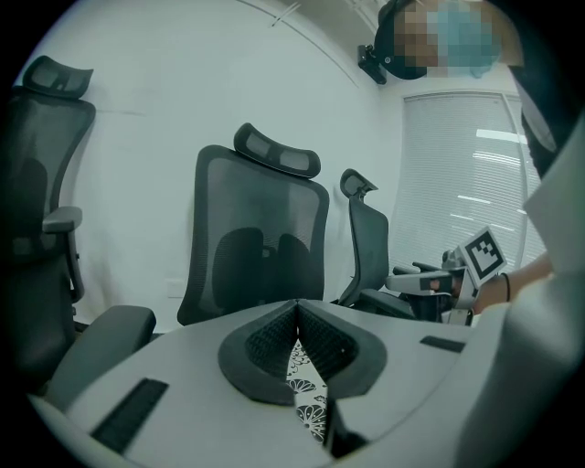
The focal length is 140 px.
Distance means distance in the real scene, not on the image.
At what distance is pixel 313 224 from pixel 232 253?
30.6 cm

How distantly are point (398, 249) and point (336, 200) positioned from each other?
65.8 cm

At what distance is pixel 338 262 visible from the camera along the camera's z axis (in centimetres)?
107.8

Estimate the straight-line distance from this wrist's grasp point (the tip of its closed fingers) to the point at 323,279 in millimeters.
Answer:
417

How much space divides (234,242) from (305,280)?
10.53 inches

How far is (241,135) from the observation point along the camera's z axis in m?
0.385

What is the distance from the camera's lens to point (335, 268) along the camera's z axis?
1066mm

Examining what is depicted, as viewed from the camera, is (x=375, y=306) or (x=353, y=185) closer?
(x=375, y=306)

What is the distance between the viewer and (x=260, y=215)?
0.412 m

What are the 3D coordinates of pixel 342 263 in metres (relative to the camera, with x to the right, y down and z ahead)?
(0.404, 0.260, 1.110)

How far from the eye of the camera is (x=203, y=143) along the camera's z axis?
0.429 m

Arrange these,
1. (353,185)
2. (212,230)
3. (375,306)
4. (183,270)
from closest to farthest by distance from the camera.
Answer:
1. (212,230)
2. (375,306)
3. (183,270)
4. (353,185)

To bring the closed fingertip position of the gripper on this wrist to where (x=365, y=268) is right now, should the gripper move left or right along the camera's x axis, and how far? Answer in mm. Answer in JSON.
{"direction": "right", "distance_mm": 349}

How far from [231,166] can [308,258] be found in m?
0.397

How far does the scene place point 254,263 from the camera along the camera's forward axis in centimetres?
37.9

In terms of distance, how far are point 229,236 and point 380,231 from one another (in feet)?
2.922

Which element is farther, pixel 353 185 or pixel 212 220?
pixel 353 185

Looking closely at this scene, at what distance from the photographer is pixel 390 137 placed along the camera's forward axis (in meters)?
0.997

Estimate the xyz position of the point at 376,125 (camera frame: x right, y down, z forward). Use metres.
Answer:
(0.802, -1.050, 1.035)

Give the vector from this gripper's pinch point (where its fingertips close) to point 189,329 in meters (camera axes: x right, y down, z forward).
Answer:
(-0.067, 0.001, -0.052)

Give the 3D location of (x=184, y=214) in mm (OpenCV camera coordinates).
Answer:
(-426, -72, 453)

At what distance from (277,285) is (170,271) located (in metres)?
0.463

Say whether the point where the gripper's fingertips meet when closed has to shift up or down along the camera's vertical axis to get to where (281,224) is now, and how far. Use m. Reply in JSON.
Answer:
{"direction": "up", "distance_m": 0.081}

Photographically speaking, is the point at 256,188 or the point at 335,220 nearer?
the point at 256,188

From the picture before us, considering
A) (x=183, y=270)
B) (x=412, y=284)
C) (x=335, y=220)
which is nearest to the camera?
(x=412, y=284)

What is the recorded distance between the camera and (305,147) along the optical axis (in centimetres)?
69.9

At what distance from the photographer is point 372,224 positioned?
0.779 meters
